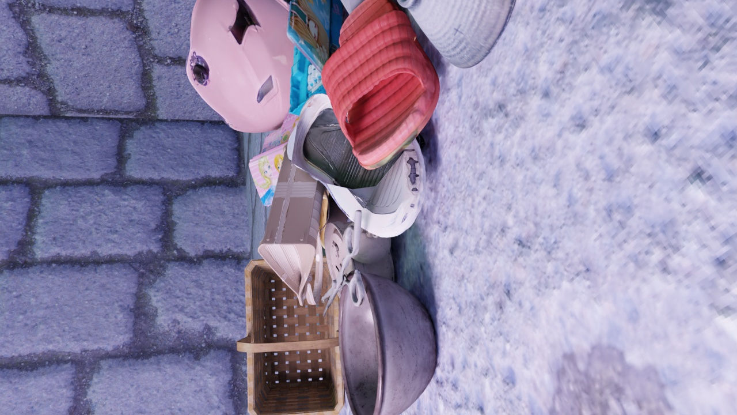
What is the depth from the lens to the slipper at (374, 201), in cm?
55.9
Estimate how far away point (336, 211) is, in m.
0.738
